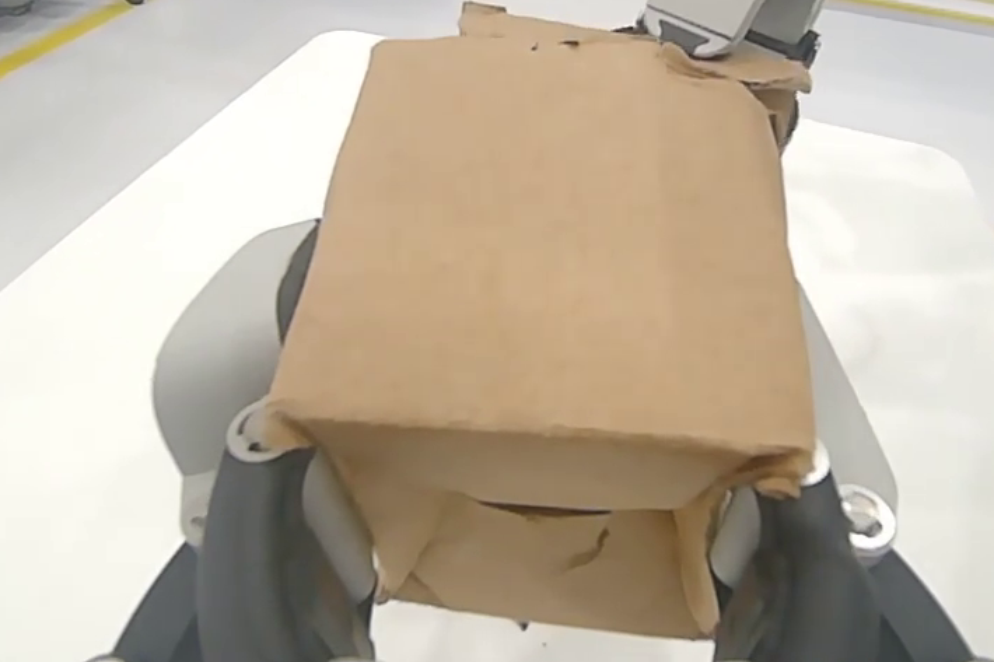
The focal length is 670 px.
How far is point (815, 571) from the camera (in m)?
0.08
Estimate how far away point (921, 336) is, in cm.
39.9
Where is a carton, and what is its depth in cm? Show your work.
Pixel: (546, 273)
Endpoints: (305, 277), (811, 372)
Span in pixels = sqrt((811 - 305)^2 + (372 - 277)^2) = 515 px
Actual span ≈ 7.4 cm
Distance = focal length * actual span / span in pixels = 670 * 7.4 / 515 = 9.6 cm
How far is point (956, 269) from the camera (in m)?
0.45
